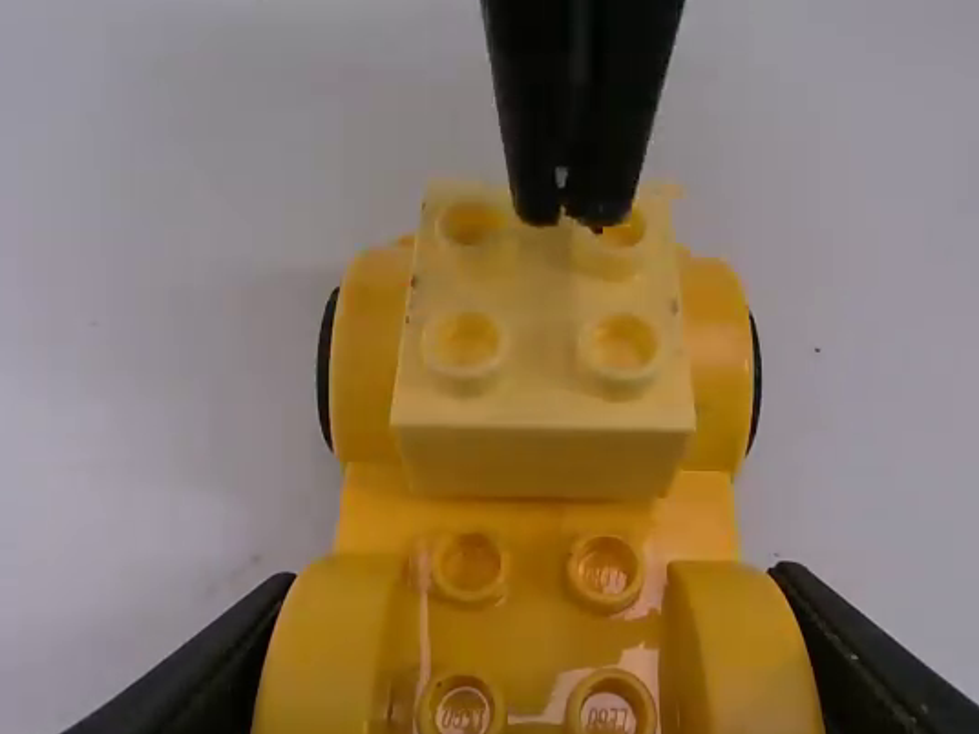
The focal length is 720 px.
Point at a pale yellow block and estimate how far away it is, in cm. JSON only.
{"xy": [541, 444], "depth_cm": 8.2}
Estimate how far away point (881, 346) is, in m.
0.134
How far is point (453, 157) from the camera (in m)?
0.153
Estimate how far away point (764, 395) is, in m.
0.127
